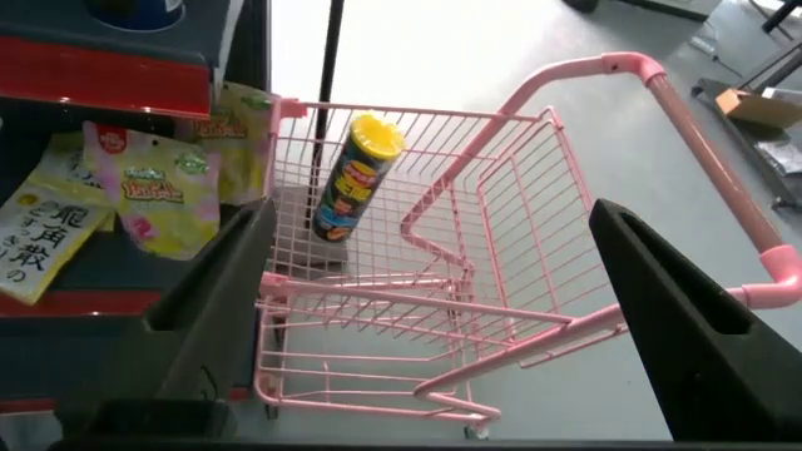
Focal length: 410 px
distance camera to the yellow lid at <377, 137> (centimetres) = 48.4
the yellow lid at <377, 137> span across (centimetres) = 6.8
